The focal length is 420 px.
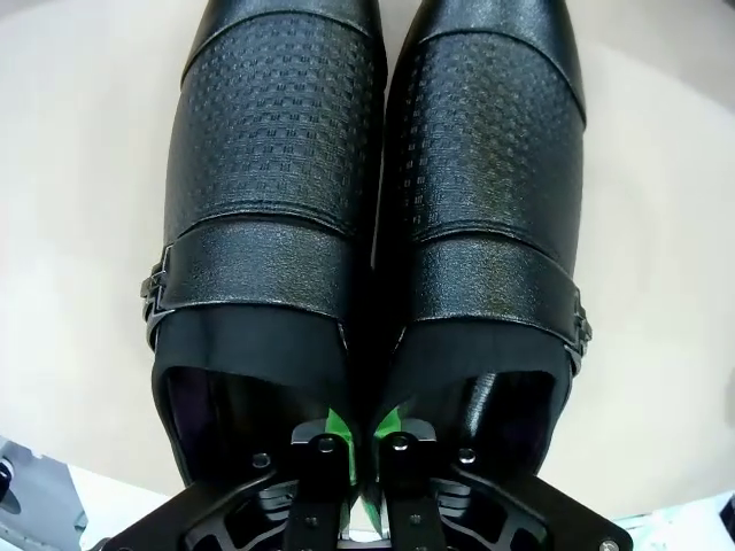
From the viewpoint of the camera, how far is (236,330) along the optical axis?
0.325 ft

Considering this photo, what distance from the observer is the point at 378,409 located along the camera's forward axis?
0.111 metres

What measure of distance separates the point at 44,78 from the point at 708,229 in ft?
1.285

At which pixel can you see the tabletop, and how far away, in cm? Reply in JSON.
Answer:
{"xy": [69, 172], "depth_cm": 17.2}

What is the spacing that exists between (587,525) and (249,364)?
8.9 cm

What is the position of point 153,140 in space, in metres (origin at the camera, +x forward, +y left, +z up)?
(0.171, 0.101, 0.067)

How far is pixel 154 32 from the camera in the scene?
155 millimetres

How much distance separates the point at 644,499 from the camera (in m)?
0.261

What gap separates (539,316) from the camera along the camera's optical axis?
0.357 feet

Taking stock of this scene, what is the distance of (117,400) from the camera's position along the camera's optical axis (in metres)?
0.213

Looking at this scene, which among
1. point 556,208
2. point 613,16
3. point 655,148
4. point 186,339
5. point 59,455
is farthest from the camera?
point 59,455

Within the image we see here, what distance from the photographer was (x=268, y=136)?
112mm

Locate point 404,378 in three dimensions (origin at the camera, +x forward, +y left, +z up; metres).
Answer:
(0.107, -0.010, -0.025)

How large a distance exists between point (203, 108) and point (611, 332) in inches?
9.04

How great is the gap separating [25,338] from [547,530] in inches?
11.28

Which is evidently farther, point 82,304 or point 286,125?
point 82,304

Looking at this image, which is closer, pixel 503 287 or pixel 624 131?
pixel 503 287

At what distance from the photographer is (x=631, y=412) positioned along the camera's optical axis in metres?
0.229
